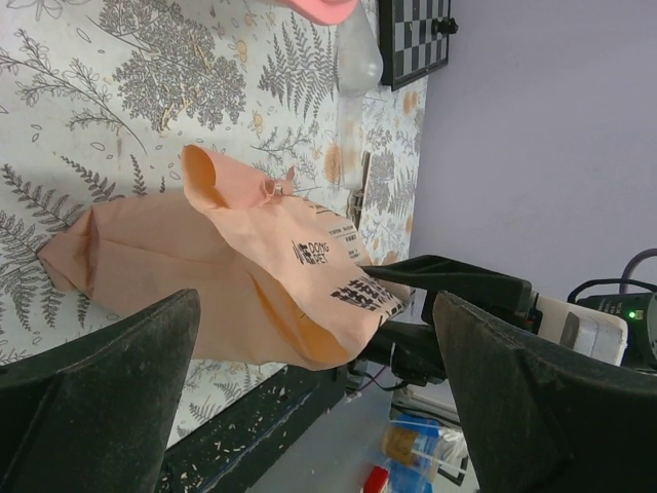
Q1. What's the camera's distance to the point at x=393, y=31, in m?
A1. ~0.540 m.

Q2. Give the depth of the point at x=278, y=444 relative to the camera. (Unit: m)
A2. ~0.488 m.

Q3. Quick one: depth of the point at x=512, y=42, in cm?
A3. ~74.2 cm.

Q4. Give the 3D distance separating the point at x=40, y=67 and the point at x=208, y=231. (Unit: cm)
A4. ~12.1 cm.

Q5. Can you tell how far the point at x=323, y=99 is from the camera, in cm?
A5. ~45.1 cm.

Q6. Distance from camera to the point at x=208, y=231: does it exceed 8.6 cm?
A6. Yes.

